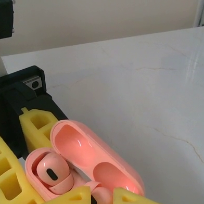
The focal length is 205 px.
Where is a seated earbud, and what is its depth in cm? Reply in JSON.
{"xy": [53, 172], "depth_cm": 9.8}
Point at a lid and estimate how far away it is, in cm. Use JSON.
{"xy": [97, 158], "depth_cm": 10.1}
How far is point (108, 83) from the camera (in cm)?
42.5
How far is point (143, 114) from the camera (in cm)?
34.9
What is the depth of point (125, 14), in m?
0.613
